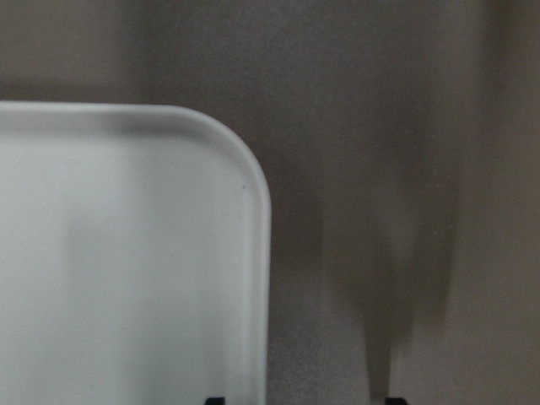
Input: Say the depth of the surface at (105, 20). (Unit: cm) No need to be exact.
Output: Looks like 13 cm.
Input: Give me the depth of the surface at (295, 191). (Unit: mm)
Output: Roughly 146 mm.
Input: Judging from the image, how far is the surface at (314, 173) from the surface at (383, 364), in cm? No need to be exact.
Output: Somewhere around 8 cm.
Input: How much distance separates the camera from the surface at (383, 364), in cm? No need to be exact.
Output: Looks like 16 cm.
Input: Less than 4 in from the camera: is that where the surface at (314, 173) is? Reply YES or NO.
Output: NO
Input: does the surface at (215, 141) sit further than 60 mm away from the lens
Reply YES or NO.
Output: YES
